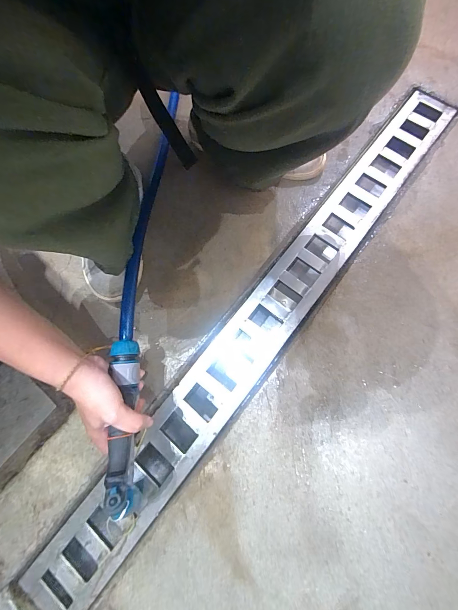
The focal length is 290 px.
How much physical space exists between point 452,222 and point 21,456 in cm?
72.2

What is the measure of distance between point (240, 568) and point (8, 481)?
0.32 meters

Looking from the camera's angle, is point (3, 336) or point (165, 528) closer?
point (3, 336)

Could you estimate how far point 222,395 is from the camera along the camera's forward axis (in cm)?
44.2

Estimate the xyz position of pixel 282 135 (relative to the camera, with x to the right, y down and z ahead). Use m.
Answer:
(0.044, -0.136, 0.214)

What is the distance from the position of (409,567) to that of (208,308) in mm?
407

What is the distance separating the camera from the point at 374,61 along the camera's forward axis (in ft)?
0.46

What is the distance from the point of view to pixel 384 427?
38.5cm

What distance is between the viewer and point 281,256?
46.8 cm

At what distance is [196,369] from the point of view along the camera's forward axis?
0.45 metres

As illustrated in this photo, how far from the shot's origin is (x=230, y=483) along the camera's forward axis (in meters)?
0.41

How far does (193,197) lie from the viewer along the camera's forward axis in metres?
0.51

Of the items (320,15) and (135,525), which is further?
(135,525)

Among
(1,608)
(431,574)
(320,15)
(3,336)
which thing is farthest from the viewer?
(1,608)

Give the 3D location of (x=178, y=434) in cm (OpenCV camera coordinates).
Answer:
(-6.5, 17.8, 44.2)

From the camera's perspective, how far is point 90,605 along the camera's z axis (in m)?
0.41

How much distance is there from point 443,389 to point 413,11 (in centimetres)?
41.6

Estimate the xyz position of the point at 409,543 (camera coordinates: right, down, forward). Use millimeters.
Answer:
(220, 284, 355)

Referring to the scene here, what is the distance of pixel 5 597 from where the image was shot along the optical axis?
422mm

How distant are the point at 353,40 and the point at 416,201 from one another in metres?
0.40

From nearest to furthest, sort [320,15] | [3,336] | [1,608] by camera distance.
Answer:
[320,15], [3,336], [1,608]

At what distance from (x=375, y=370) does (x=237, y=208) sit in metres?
0.34

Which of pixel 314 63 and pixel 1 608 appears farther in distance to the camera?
pixel 1 608
